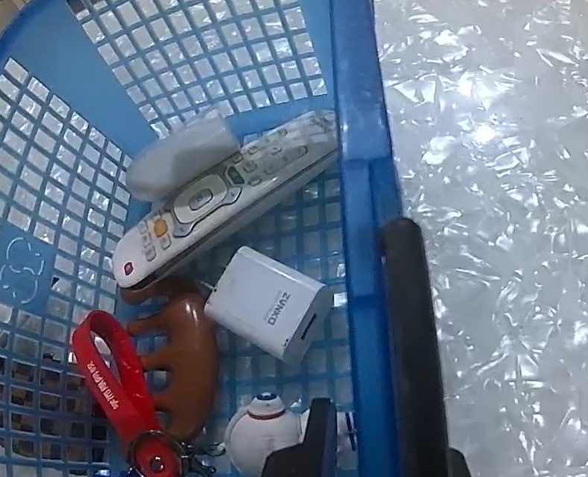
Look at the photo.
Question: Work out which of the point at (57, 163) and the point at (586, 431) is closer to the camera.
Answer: The point at (586, 431)

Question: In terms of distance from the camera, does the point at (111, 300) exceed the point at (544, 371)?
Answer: Yep

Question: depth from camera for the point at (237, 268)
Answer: 20.0 centimeters

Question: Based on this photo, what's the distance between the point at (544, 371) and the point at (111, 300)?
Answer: 21.9 centimeters

